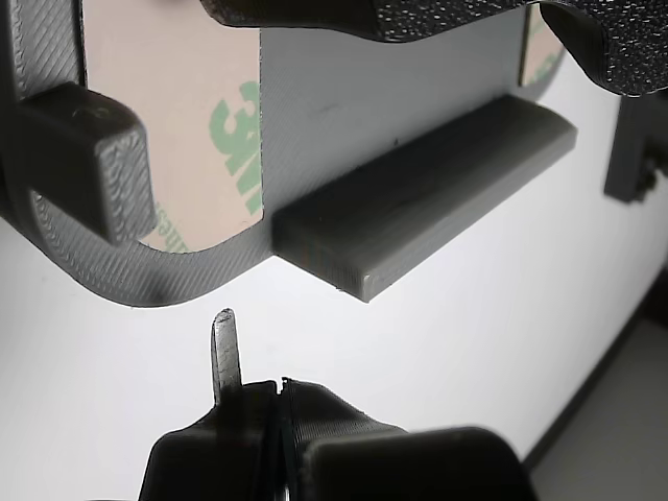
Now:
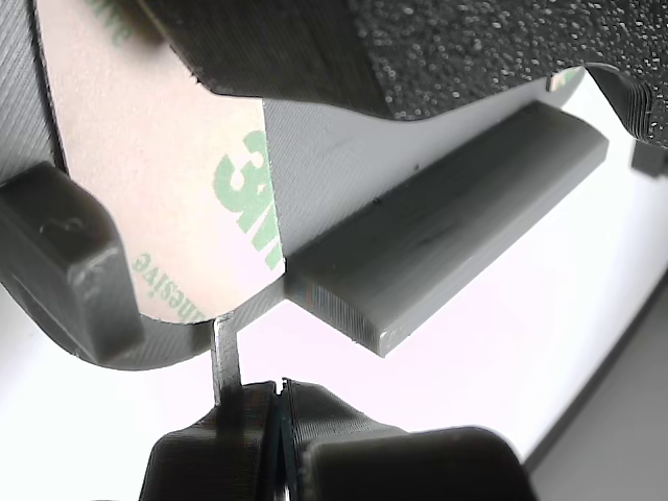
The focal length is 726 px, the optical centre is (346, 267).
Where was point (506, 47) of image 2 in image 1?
out of view
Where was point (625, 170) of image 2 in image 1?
[597, 197]
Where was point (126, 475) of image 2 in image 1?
[108, 461]
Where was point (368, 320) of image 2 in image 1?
[352, 265]
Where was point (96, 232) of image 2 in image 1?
[121, 119]
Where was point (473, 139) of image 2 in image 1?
[448, 123]
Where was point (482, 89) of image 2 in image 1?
[459, 14]
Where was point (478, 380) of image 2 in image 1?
[451, 399]
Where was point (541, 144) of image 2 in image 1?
[512, 129]
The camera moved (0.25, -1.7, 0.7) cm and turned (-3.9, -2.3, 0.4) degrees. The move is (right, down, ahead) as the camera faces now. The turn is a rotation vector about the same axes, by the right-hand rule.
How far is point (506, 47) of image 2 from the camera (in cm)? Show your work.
Same point in image 1: out of view, so can't triangulate
Estimated depth ≈ 6.3 cm
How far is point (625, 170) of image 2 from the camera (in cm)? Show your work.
Same point in image 1: (597, 197)
Lens distortion: too large to triangulate
Estimated depth ≈ 48.1 cm
